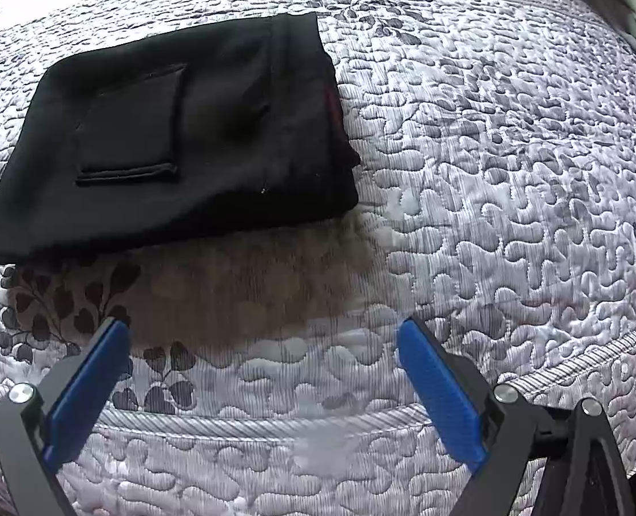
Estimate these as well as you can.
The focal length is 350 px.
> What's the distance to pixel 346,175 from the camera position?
Close to 21.5 centimeters.
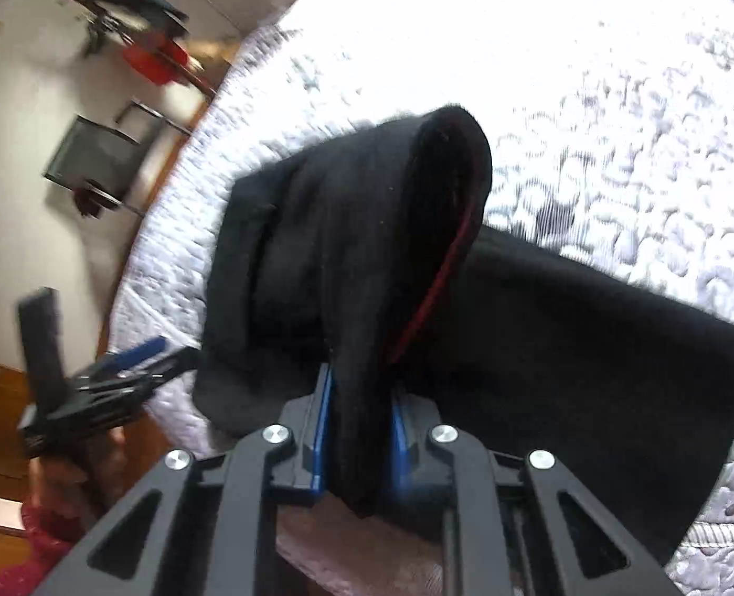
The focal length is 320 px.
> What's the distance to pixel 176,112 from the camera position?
Close to 158.9 centimeters.
